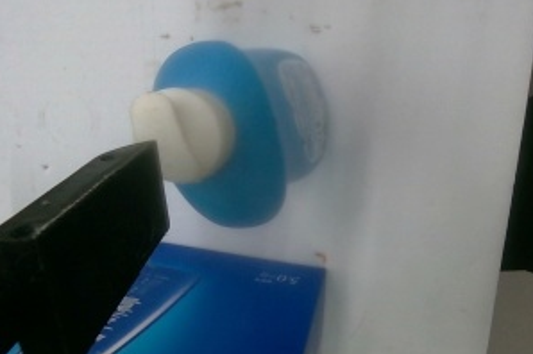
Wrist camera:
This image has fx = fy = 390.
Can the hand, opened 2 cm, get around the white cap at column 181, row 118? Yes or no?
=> No
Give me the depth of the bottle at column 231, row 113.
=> Approx. 0.144 m
